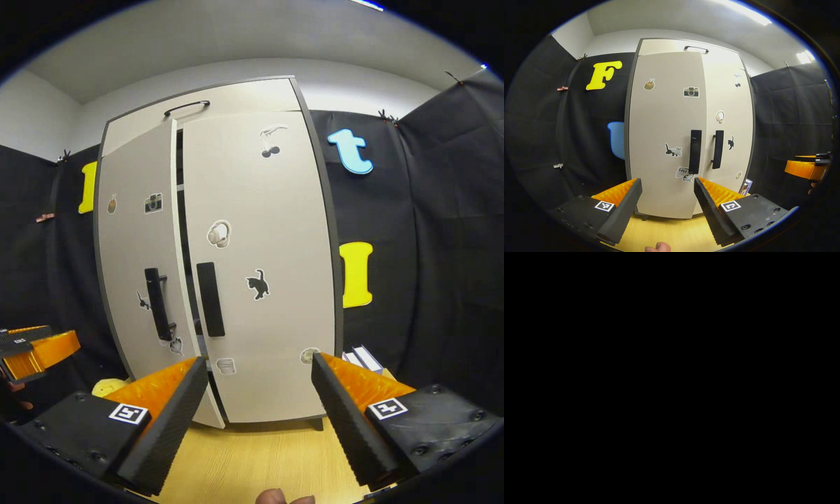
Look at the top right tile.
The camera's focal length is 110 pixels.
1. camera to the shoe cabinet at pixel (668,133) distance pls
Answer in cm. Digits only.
35.5
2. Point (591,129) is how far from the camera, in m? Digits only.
0.698
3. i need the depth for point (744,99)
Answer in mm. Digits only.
388
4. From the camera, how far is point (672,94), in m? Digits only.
0.356
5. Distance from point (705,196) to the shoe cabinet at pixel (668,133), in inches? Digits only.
10.9
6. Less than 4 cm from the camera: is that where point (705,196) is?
no
